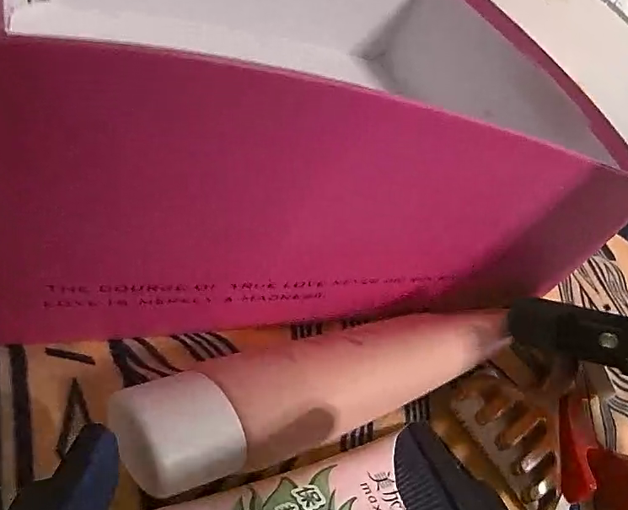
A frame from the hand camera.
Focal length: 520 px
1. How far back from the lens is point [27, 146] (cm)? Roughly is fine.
Point [27, 146] sits about 9 centimeters away.
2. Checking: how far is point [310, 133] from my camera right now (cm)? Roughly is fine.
The depth is 11 centimeters.
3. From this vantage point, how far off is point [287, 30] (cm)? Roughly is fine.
Around 35 centimeters.
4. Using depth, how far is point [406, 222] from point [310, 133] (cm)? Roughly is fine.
The distance is about 6 centimeters.
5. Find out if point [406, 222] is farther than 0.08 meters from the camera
Yes.
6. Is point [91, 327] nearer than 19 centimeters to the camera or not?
Yes.
